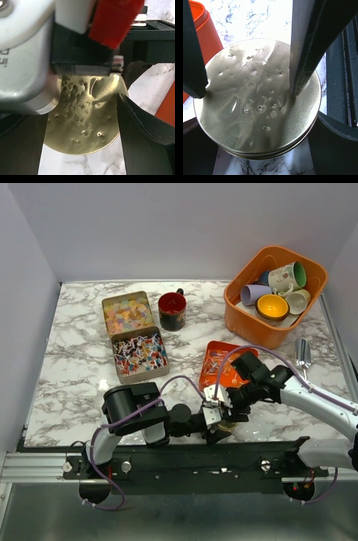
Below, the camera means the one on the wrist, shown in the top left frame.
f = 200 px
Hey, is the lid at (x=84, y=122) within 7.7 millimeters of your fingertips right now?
No
